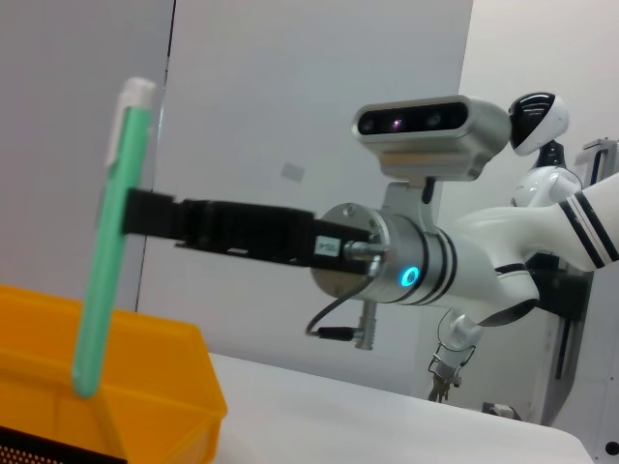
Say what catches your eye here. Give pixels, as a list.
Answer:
- art knife (109, 246)

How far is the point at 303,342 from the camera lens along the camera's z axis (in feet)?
2.68

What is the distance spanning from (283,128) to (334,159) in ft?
0.27

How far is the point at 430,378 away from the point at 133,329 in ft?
6.66

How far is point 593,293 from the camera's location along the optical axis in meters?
1.84

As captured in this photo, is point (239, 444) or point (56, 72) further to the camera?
point (56, 72)

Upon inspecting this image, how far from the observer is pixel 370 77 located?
0.78 meters

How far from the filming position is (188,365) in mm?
458

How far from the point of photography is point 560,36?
2.22 meters

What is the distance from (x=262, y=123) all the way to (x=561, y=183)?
48.18 inches

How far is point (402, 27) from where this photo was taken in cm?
77.0

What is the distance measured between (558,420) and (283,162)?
1.50m

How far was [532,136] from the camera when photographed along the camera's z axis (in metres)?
1.92

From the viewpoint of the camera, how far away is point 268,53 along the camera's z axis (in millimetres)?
802

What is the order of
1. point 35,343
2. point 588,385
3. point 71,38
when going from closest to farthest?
point 35,343
point 71,38
point 588,385

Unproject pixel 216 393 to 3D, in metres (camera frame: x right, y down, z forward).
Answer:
(-0.067, 0.123, 0.456)

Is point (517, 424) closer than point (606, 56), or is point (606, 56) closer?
point (517, 424)

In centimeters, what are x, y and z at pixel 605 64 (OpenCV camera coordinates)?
(112.5, -63.6, 221.2)
